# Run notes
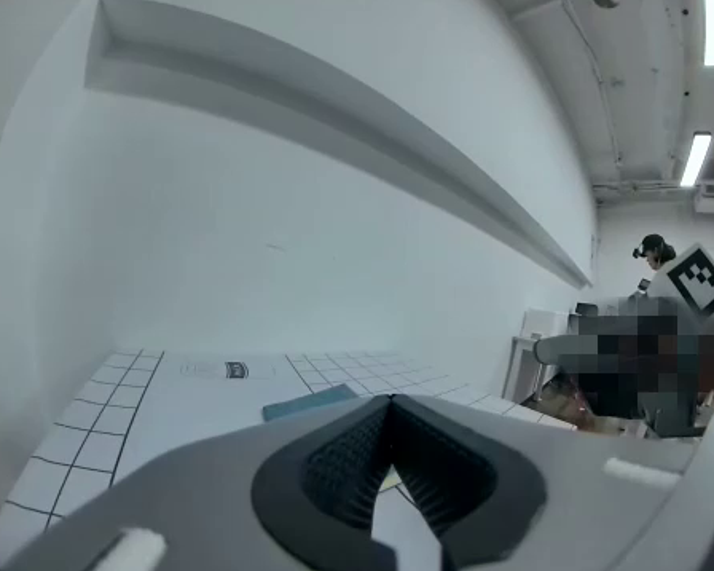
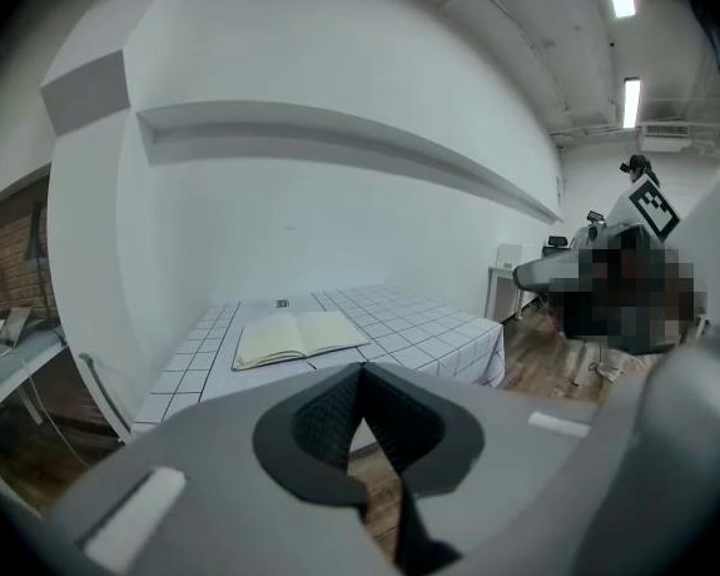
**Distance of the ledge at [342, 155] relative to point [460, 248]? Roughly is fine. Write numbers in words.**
ninety-seven centimetres

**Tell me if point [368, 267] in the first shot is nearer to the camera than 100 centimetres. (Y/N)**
Y

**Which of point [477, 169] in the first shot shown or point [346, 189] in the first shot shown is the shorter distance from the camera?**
point [346, 189] in the first shot shown

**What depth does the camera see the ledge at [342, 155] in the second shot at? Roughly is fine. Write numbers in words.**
seventy-three centimetres

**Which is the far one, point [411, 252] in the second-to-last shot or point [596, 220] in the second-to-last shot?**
point [596, 220] in the second-to-last shot

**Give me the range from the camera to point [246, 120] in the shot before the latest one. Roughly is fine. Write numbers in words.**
fifty-two centimetres

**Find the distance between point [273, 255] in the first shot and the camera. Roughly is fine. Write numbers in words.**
sixty-one centimetres

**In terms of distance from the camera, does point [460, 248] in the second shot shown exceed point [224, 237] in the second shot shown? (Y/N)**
Y

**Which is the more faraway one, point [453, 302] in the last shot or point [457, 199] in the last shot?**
point [453, 302] in the last shot

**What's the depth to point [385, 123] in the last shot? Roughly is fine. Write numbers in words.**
sixty-two centimetres

